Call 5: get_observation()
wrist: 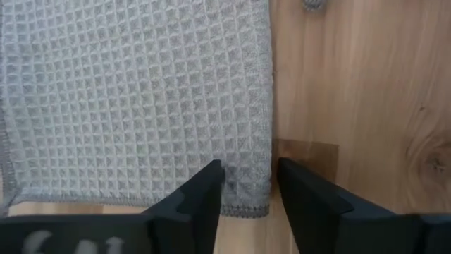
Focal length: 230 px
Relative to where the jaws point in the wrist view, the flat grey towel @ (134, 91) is three centimetres up.
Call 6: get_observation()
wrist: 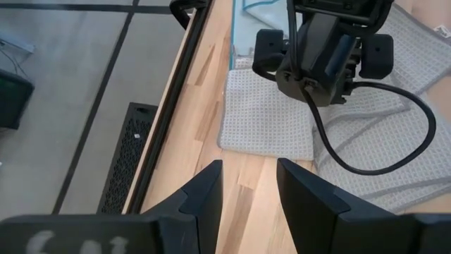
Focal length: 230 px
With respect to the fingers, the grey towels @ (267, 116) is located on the right.
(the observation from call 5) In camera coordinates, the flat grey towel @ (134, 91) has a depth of twelve centimetres.
